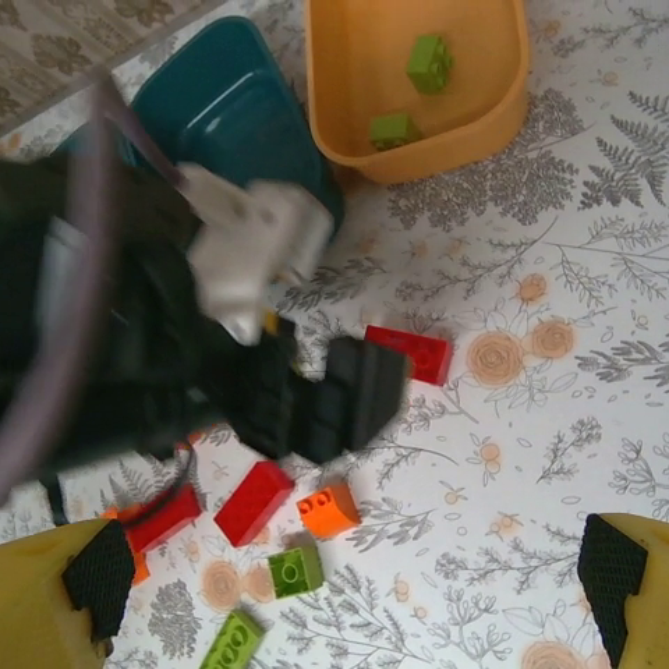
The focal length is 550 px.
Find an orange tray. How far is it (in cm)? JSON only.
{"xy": [360, 41], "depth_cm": 48.1}
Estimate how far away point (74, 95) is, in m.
0.685
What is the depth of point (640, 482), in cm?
33.1
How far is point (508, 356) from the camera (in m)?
0.382
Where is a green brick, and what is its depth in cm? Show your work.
Pixel: (297, 574)
Opposite edges: (271, 578), (321, 565)
Size in pixels = sqrt((321 - 271)^2 + (578 - 565)^2) = 52 px
True size: about 4.0 cm
Distance from the camera = focal length * true size / size in pixels = 550 * 4.0 / 52 = 42.3 cm
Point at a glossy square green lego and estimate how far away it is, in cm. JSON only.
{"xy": [431, 63], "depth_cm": 41.5}
